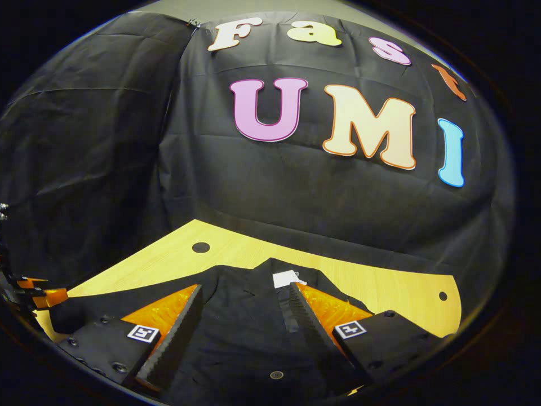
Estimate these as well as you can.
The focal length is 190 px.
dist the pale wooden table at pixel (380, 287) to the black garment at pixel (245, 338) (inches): 15
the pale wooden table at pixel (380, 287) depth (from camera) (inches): 16
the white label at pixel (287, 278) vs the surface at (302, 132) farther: surface at (302, 132)
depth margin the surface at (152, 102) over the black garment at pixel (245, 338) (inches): 15
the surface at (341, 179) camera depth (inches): 25
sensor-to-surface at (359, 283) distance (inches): 17
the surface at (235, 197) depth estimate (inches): 31
